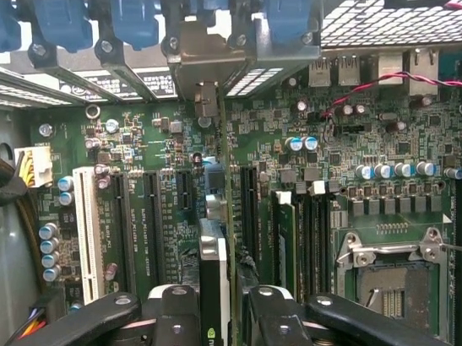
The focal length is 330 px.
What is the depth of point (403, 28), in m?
0.147
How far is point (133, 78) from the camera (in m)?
0.130
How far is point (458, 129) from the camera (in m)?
0.216
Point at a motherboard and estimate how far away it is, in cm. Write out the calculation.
Pixel: (340, 202)
Opposite edges: (52, 169), (455, 204)
Span in the image = sqrt((455 - 52)^2 + (204 - 169)^2) = 405 px
Physical span ≈ 26.6 cm
Distance = focal length * physical span / span in the image = 330 * 26.6 / 405 = 21.7 cm
